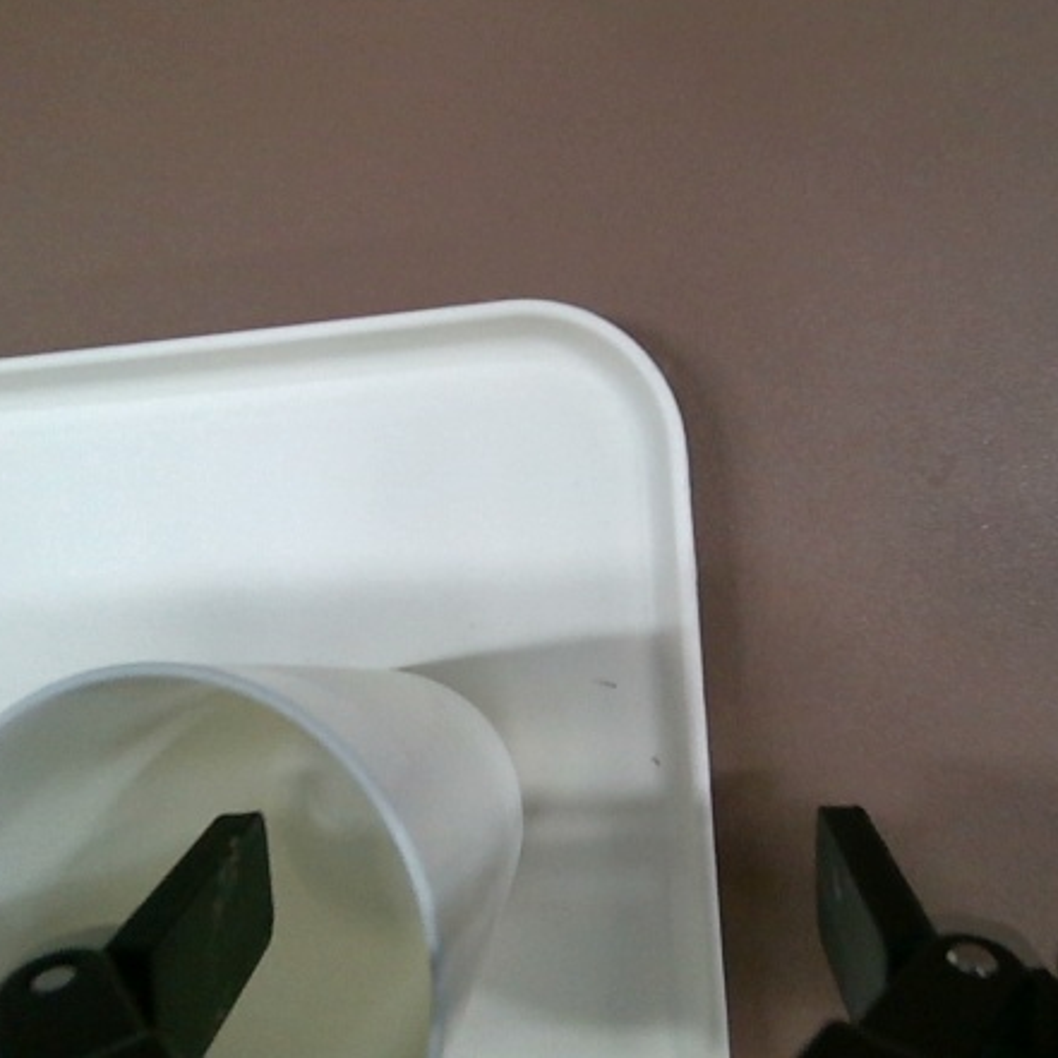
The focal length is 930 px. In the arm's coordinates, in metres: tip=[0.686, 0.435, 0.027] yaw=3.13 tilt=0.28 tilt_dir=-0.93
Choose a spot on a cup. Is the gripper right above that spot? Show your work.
Cup: at (382, 780)
Where the gripper would land: (542, 824)
Error right in the picture ~ -0.010 m
Error up in the picture ~ 0.018 m
Picture right, in the arm's axes = (cos(yaw), sin(yaw)) = (cos(3.13), sin(3.13)) = (-1.000, 0.012)
Picture up, in the arm's axes = (-sin(yaw), cos(yaw)) = (-0.012, -1.000)
Move = error right * picture right + error up * picture up = -0.010 * (-1.000, 0.012) + 0.018 * (-0.012, -1.000) = (0.010, -0.018) m
Target = tip + move = (0.686, 0.435) + (0.010, -0.018) = (0.696, 0.417) m
Distance to move = sqrt(0.010**2 + (-0.018)**2) = 0.021 m
Lined up (within 0.02 m)? 0.021 >= 0.02, so no
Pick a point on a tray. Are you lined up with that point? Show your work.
Tray: at (440, 493)
Where the gripper would land: (542, 824)
Error right in the picture ~ -0.028 m
Error up in the picture ~ 0.062 m
Picture right, in the arm's axes = (cos(yaw), sin(yaw)) = (cos(3.13), sin(3.13)) = (-1.000, 0.012)
Picture up, in the arm's axes = (-sin(yaw), cos(yaw)) = (-0.012, -1.000)
Move = error right * picture right + error up * picture up = -0.028 * (-1.000, 0.012) + 0.062 * (-0.012, -1.000) = (0.027, -0.062) m
Target = tip + move = (0.686, 0.435) + (0.027, -0.062) = (0.713, 0.373) m
Distance to move = sqrt(0.027**2 + (-0.062)**2) = 0.068 m
Lined up (within 0.02 m)? 0.068 >= 0.02, so no
